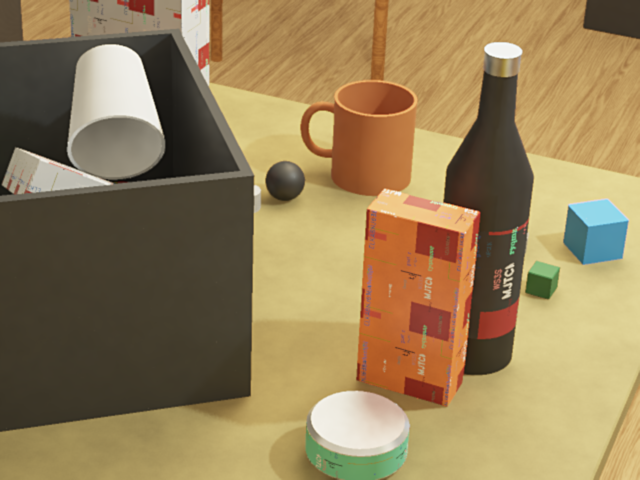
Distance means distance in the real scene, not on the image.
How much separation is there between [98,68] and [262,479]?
40.0cm

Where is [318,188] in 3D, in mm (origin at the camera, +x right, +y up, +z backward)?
(-2, 56, -1672)

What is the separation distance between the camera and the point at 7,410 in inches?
50.52

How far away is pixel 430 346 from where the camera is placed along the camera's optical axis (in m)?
1.321

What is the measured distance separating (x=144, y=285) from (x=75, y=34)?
53.0cm

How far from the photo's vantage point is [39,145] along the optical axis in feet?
4.891

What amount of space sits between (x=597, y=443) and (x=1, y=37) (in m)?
0.992

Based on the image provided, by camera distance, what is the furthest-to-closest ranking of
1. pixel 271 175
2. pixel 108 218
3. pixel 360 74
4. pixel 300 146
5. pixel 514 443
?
pixel 360 74
pixel 300 146
pixel 271 175
pixel 514 443
pixel 108 218

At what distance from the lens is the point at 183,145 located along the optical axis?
1.475m

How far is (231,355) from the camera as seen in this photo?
1319 millimetres

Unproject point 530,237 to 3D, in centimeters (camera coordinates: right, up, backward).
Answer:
(21.8, 0.3, -159.9)

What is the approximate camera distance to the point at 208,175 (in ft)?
4.040

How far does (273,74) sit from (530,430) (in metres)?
2.357

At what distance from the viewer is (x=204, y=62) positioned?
5.573 feet

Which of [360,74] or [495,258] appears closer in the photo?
[495,258]

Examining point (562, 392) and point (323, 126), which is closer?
point (562, 392)

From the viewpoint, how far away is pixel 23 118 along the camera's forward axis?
1.472m
